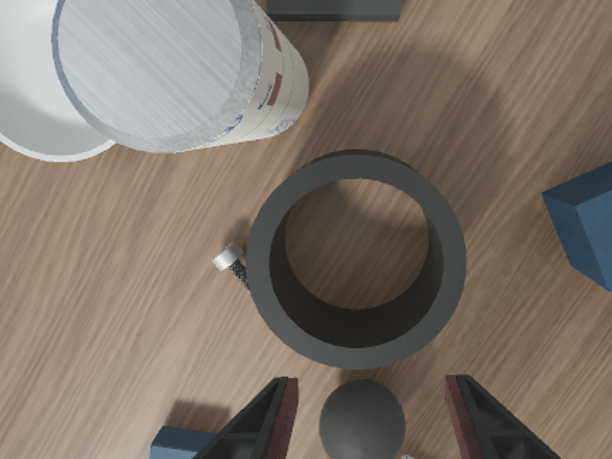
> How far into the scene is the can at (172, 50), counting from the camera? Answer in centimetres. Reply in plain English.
The range from the camera to the can at (172, 50) is 12.7 cm.
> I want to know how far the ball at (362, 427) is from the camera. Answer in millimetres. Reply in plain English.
The ball at (362, 427) is at a depth of 244 mm.
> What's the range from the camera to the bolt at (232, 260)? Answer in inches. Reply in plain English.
Looking through the camera, the bolt at (232, 260) is about 10.3 in away.
